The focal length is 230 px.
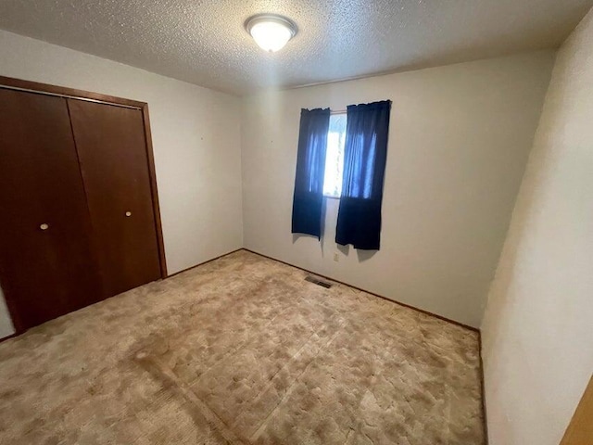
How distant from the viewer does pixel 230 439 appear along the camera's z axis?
1284 mm

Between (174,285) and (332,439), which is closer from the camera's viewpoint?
(332,439)

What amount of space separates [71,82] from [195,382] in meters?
2.68

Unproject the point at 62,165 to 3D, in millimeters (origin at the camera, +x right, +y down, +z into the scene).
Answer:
(-2083, -507, 2076)

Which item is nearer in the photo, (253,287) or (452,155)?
(452,155)

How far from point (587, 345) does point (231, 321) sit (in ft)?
7.26

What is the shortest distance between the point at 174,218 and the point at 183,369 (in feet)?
6.09

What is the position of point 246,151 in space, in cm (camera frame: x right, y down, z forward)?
(-75, -107, 353)

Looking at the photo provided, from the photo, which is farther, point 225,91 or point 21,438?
point 225,91

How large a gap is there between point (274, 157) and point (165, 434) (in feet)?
9.50

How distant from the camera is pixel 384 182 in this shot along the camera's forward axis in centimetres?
244

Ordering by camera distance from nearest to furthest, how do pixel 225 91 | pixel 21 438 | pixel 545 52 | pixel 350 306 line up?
1. pixel 21 438
2. pixel 545 52
3. pixel 350 306
4. pixel 225 91

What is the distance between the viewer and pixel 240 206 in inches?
150

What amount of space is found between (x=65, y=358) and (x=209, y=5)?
2627mm

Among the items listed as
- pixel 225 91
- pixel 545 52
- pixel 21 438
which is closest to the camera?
pixel 21 438

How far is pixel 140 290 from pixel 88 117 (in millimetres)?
1844

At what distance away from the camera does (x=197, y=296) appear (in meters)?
2.61

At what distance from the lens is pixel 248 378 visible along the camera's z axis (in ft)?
5.41

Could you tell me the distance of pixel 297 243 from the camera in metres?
3.31

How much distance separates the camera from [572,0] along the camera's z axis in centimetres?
117

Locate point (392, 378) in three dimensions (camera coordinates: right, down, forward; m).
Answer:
(0.69, 1.12, 1.68)

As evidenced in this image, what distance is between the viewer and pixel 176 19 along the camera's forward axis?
4.87 ft

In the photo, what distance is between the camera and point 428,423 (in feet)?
4.58
